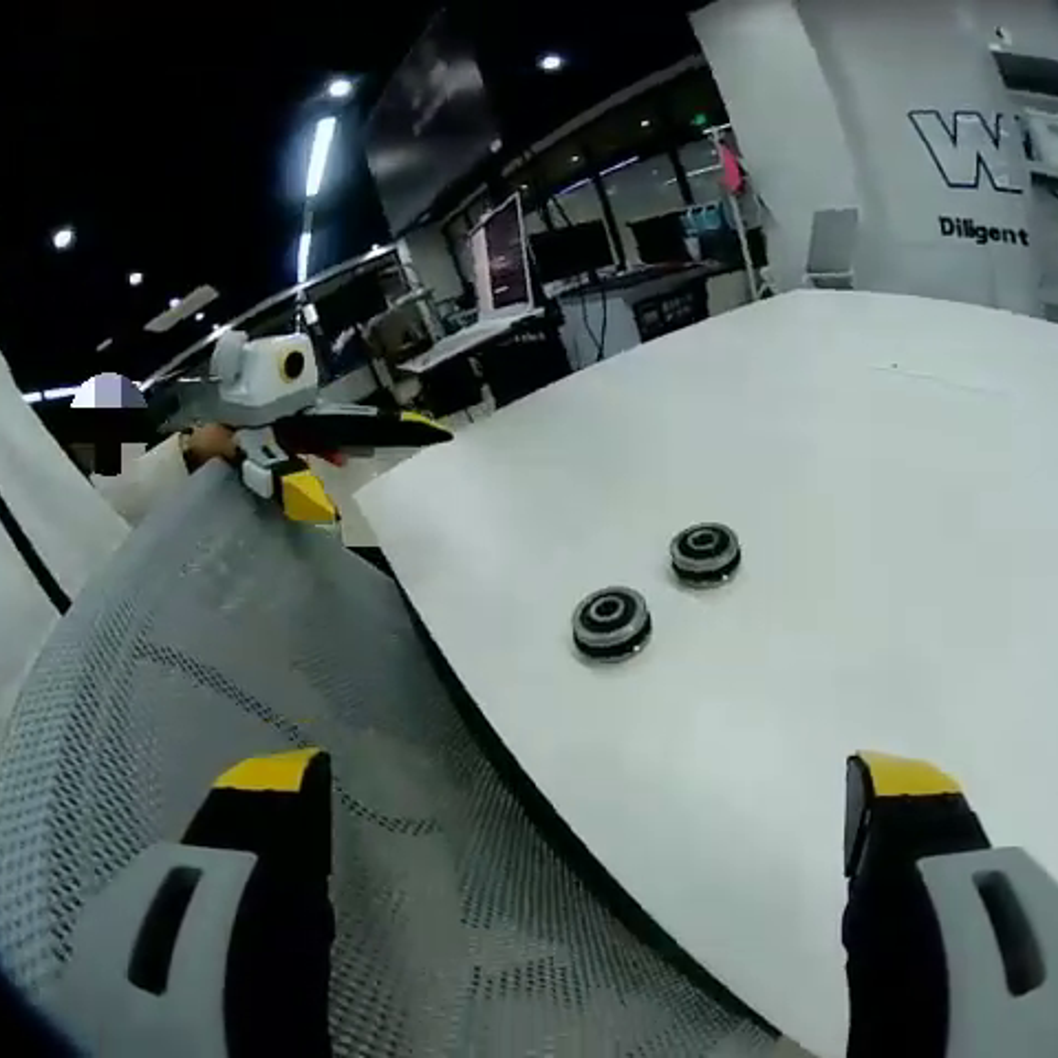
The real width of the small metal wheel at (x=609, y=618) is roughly 4 centimetres.
